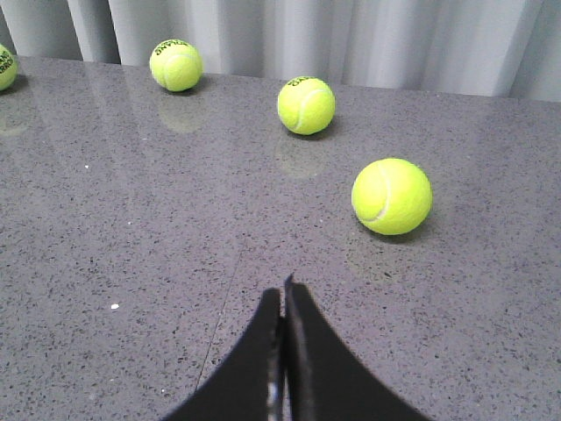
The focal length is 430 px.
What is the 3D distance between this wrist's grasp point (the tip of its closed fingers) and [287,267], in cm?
24.1

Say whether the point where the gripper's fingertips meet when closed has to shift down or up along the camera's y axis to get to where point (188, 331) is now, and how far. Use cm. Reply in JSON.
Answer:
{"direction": "down", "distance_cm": 6.1}

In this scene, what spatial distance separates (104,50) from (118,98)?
14.3 centimetres

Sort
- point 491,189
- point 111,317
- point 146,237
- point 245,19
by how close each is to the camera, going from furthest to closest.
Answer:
point 245,19 > point 491,189 > point 146,237 > point 111,317

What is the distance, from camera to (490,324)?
31.8 cm

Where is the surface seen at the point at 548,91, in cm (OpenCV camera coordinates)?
(39.1, -15.7, 63.0)

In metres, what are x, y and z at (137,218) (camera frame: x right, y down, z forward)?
(-0.129, 0.017, 0.398)

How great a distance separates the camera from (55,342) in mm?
299

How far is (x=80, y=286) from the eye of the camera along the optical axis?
0.336m

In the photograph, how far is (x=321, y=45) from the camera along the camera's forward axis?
0.626 meters

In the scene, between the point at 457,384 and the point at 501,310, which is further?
the point at 501,310

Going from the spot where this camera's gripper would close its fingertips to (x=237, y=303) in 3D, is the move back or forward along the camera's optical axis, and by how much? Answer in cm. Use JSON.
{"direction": "forward", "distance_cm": 20.9}

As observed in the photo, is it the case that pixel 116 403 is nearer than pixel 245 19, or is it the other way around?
pixel 116 403

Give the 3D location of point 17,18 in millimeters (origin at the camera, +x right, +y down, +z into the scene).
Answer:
(-393, -274, 657)

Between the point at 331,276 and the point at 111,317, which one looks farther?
the point at 331,276

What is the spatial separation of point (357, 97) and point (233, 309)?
39.0cm

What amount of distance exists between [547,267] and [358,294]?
0.165 m

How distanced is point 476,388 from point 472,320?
0.180ft

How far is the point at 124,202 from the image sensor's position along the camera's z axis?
0.417 metres

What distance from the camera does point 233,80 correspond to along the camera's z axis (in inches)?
25.22

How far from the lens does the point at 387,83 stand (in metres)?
0.640

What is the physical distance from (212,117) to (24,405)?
37.5cm

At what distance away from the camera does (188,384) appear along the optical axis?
0.910 feet

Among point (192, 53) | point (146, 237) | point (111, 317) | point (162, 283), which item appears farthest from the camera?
point (192, 53)

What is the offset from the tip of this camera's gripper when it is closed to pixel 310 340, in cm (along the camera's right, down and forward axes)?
(0.3, -0.5, -3.2)

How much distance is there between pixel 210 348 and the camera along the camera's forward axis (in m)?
0.297

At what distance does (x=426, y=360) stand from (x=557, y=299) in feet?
0.420
